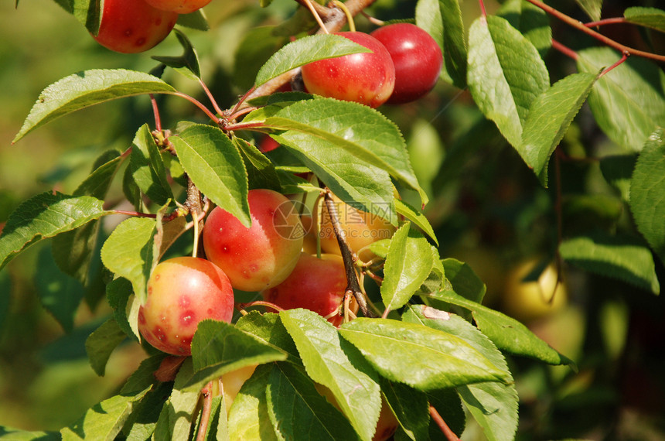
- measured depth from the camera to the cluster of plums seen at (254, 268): 31 cm
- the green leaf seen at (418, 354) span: 6 cm
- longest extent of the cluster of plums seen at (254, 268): 10 cm
